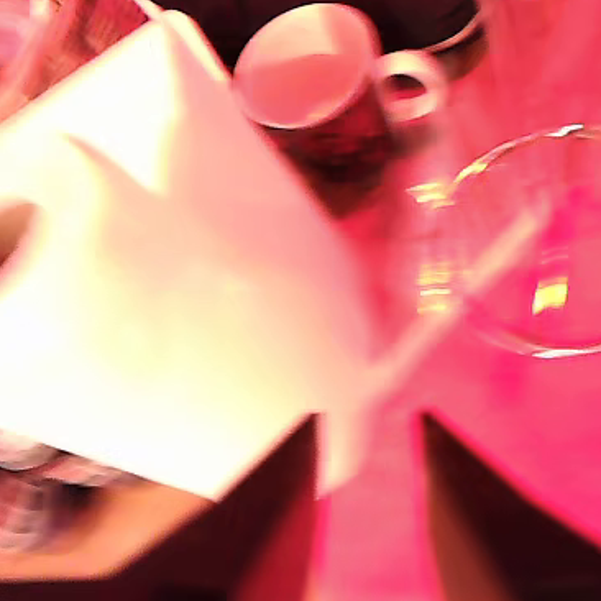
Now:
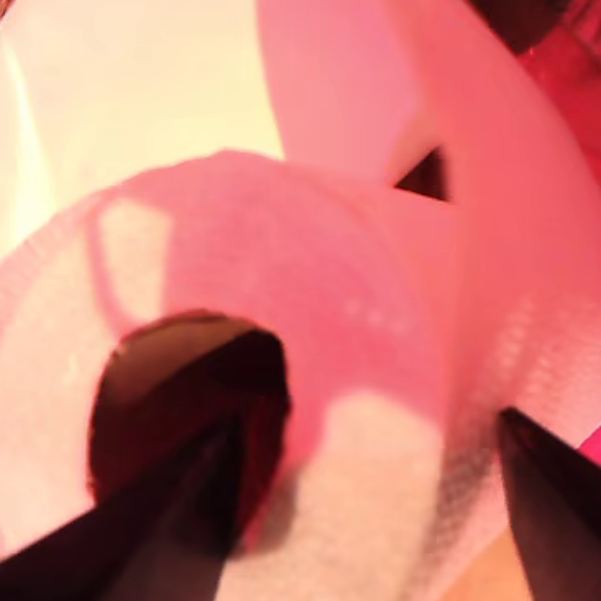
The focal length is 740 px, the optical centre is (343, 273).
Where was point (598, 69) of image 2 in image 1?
[381, 234]
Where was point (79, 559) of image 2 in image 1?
on the gripper
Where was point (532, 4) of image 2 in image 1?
[349, 191]
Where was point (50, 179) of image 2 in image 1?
out of view
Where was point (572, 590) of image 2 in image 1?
on the gripper
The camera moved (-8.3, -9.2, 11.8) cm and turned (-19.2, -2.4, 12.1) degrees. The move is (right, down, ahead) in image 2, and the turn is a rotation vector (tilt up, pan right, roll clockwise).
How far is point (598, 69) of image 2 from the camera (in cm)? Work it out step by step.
Match in image 1: (381, 234)
Lens distortion: small
With the camera's turn undone = (381, 234) rotated by (19.2, 2.4, -12.1) degrees = (379, -39)
Disparity in x = 379 − 598 = -219 px
Pixels from centre = 379 − 343 = 36 px
Depth = (focal length × move right − pixels from centre × move ahead) / disparity = (740 × (-8.3) − 36 × 11.8) / (-219) = (-6142 − 424.8) / (-219) = -6566.8 / (-219) = 30.0 cm
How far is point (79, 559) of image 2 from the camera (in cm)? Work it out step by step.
Match in image 1: it moves with the camera, so can't triangulate
Depth by eye ≈ 8.5 cm
